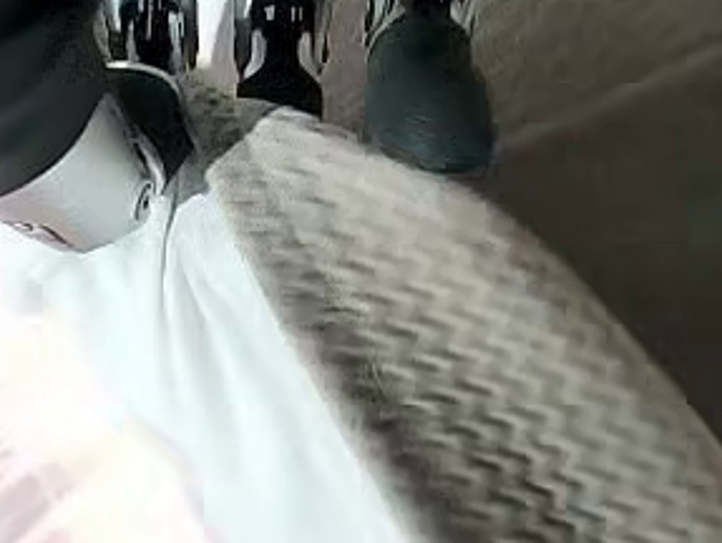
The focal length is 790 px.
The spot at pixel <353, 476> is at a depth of 0.093 m.
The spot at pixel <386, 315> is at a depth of 0.093 m.
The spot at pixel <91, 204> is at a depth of 0.088 m.
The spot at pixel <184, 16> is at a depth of 0.136 m.
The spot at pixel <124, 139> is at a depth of 0.089 m.
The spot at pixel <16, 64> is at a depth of 0.062 m.
